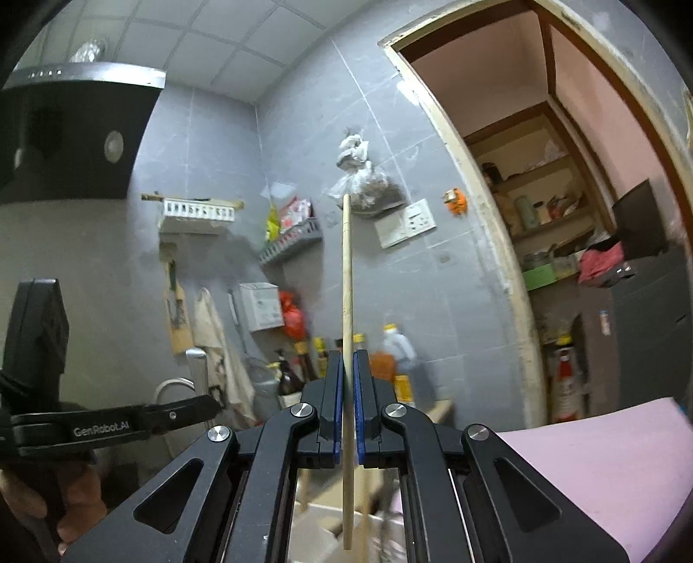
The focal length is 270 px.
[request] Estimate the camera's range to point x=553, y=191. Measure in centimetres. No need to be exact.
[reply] 135 centimetres
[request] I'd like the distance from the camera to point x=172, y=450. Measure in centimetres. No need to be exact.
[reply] 44 centimetres
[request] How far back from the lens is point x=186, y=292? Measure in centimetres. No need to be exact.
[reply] 73 centimetres
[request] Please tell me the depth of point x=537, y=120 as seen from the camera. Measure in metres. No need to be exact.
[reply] 1.27 metres
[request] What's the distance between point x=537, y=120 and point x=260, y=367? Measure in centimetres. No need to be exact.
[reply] 232 centimetres
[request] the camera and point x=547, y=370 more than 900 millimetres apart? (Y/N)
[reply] Y
